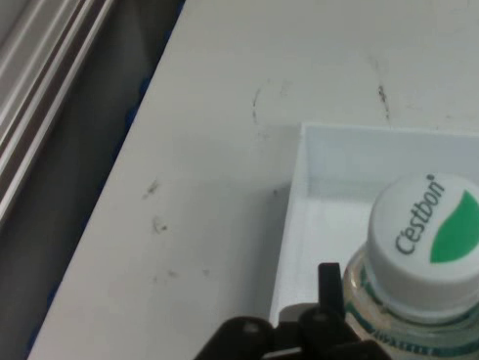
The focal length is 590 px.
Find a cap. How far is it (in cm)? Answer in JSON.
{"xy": [433, 246], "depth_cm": 14.3}
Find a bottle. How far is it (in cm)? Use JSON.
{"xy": [420, 288], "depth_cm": 14.0}
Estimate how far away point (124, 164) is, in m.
0.519
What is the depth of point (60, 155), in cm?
77.2
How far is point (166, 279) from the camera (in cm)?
46.3
